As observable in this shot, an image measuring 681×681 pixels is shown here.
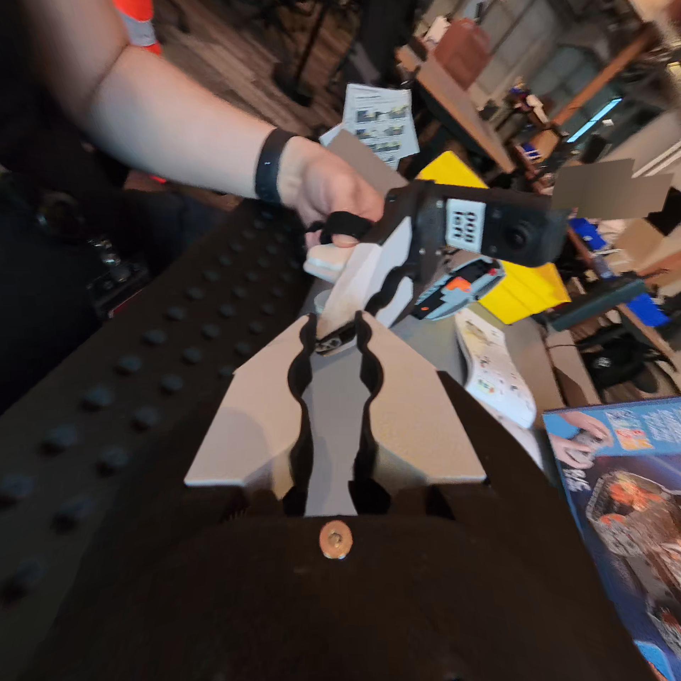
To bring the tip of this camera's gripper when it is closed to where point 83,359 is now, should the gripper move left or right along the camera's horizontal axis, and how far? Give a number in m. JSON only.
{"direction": "left", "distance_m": 0.131}

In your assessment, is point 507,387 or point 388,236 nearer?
point 388,236

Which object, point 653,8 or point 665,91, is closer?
point 653,8

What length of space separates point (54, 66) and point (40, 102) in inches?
2.64

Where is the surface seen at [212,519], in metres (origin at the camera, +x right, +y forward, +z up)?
(-0.025, 0.057, -0.035)

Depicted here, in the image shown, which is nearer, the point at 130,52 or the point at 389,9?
the point at 130,52

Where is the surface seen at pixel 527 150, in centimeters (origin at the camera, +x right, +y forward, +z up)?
(261.3, 399.8, 265.8)

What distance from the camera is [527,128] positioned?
4920 mm

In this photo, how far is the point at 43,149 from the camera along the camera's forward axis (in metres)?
0.179

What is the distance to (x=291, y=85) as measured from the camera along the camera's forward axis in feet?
7.357

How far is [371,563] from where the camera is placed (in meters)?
0.047

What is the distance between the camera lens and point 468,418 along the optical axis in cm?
7.8

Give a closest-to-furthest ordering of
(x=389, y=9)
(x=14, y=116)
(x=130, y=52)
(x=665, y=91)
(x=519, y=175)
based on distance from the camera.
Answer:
(x=14, y=116) < (x=130, y=52) < (x=389, y=9) < (x=519, y=175) < (x=665, y=91)

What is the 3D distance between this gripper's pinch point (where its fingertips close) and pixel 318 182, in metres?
0.138

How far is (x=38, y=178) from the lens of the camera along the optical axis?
17.2 cm

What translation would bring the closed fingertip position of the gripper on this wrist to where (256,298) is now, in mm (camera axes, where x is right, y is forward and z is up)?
(-65, 74, 20)

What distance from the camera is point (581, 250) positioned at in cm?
216.9

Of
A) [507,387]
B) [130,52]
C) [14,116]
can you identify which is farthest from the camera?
[507,387]

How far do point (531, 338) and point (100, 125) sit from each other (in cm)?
71.5

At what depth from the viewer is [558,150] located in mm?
3619

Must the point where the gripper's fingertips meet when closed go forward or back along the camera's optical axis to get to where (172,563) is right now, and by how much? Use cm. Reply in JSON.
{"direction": "back", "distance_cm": 10.6}

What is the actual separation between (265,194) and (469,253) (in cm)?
22.0

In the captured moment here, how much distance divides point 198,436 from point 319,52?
479.0cm

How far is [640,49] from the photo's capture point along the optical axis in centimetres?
446.6

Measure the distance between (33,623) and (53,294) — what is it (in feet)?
0.526

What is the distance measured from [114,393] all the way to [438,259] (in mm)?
245

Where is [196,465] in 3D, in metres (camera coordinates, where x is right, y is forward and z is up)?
(-0.034, 0.067, -0.029)
